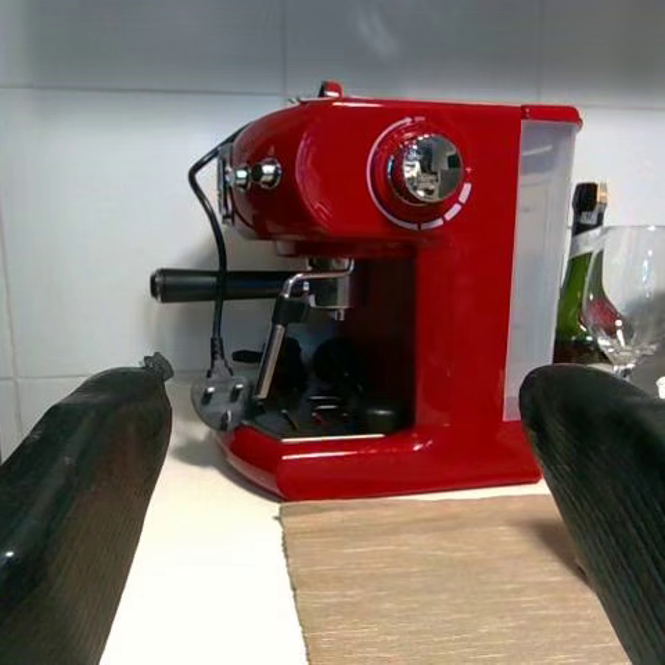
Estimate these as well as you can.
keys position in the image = No keys visible.
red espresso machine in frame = Y.
